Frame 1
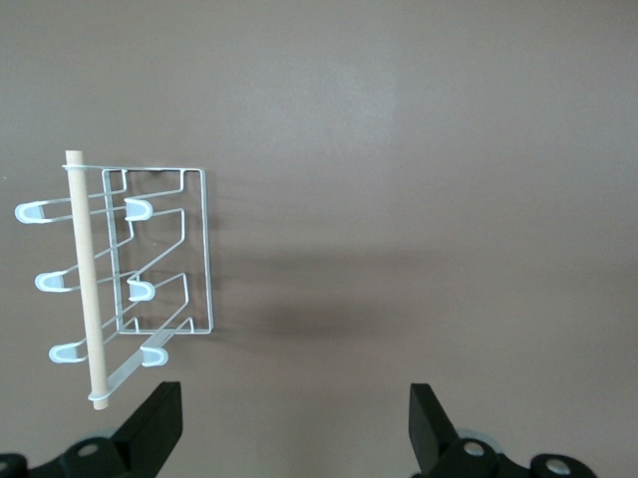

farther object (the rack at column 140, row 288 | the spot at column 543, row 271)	The spot at column 543, row 271
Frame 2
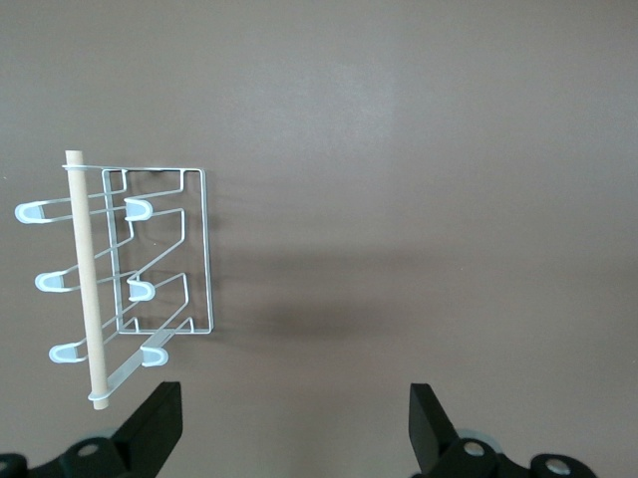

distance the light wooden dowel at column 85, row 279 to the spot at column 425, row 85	43.7 cm
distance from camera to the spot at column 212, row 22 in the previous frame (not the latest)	46.8 cm
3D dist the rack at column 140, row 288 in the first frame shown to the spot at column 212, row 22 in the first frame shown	33.2 cm
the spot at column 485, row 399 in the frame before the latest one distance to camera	55.8 cm
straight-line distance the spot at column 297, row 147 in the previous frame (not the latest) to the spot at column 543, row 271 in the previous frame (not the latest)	37.1 cm
